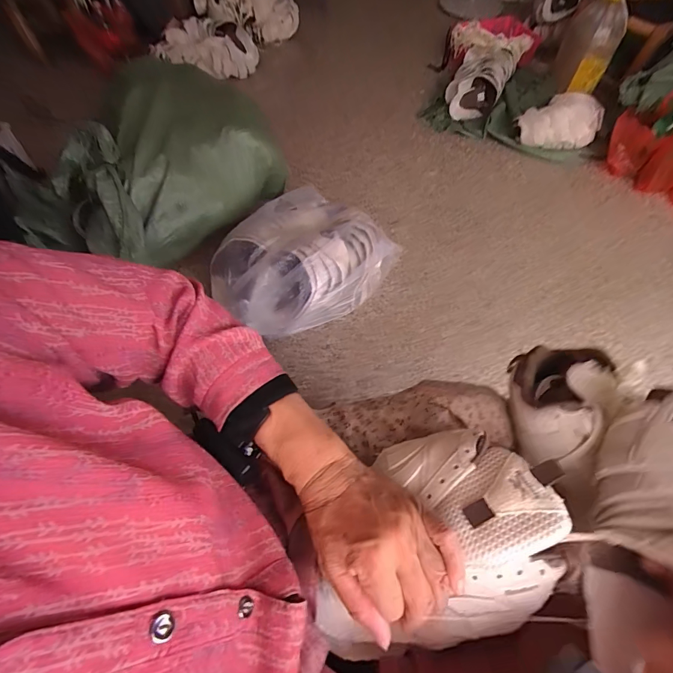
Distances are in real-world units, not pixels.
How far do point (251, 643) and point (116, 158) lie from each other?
102.6 cm

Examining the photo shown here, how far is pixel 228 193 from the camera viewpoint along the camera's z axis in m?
1.09

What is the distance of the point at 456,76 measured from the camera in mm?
1419

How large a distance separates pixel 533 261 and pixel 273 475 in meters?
1.04

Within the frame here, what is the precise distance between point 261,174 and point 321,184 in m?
0.22

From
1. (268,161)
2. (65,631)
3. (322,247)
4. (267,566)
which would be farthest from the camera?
(268,161)

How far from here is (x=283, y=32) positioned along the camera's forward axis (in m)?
1.44

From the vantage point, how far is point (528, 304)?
102.0 cm

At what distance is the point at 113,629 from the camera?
0.17 m

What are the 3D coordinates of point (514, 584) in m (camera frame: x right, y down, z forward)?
(0.128, 0.179, 0.268)

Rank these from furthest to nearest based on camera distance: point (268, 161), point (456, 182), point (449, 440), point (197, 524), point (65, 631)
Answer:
1. point (456, 182)
2. point (268, 161)
3. point (449, 440)
4. point (197, 524)
5. point (65, 631)

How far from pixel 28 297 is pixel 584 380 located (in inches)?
18.22

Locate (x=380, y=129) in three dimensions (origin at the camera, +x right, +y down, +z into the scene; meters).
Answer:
(0.157, -0.735, 1.322)

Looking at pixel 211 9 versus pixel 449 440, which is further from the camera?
pixel 211 9

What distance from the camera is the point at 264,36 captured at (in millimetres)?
1418

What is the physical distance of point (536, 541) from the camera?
0.26 meters

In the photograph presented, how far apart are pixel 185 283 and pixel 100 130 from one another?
2.640 feet

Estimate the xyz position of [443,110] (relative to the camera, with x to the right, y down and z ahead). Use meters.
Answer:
(0.402, -0.851, 1.404)

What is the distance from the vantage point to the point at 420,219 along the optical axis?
1175 mm

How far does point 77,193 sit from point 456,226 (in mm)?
1053

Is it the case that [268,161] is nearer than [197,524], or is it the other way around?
[197,524]

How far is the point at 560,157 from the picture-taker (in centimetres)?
134.5

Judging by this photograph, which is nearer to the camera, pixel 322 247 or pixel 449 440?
pixel 449 440
